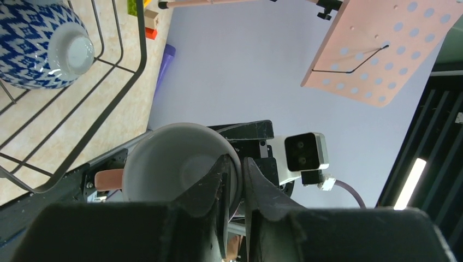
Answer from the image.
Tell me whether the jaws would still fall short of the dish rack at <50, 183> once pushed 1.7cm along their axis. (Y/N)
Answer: Y.
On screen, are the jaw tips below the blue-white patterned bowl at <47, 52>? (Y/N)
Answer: Y.
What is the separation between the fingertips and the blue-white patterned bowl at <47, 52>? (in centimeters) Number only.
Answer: 24.7
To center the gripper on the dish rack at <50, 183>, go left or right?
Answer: left
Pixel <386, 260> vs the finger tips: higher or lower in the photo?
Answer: Lower.
